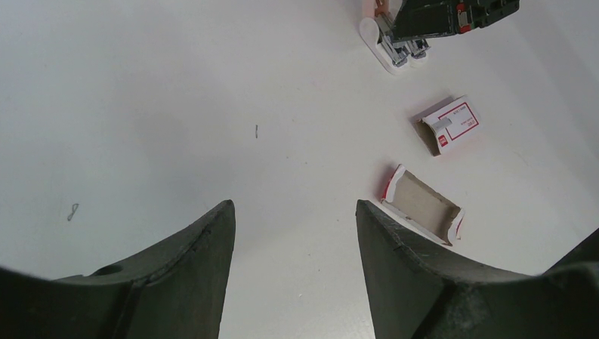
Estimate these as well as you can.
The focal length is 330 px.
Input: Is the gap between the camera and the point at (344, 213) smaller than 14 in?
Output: yes
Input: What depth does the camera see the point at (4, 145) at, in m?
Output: 0.225
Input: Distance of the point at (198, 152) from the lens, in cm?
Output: 25.9
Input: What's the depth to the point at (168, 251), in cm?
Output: 8.8
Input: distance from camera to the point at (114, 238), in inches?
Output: 8.9
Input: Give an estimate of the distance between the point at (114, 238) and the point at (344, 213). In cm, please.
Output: 17.4
